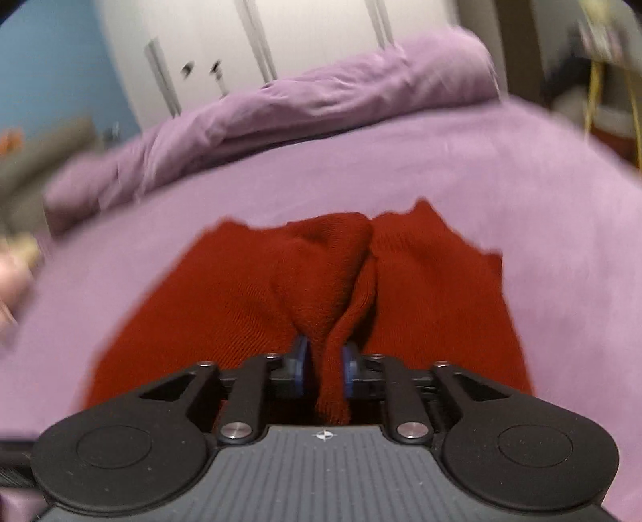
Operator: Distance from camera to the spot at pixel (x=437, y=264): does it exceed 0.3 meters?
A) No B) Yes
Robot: A
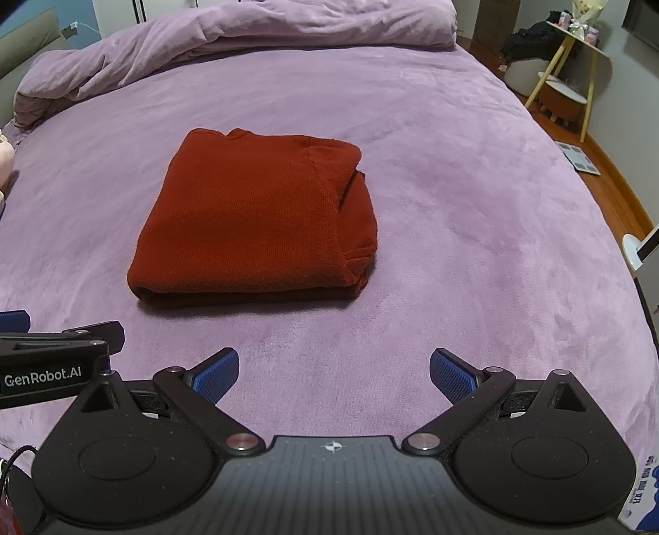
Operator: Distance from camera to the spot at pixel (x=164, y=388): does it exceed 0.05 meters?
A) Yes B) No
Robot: A
